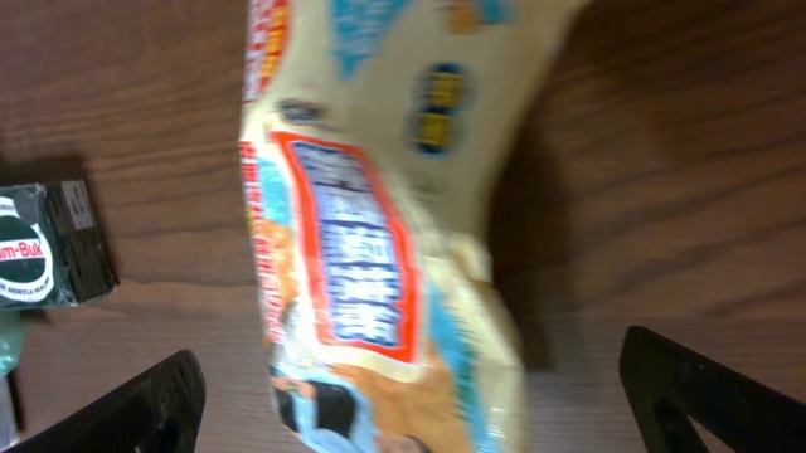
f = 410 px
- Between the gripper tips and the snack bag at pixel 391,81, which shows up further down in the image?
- the gripper tips
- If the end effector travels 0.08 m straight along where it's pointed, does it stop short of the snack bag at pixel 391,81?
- no
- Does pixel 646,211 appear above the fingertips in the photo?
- yes
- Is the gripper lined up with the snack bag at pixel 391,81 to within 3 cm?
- no
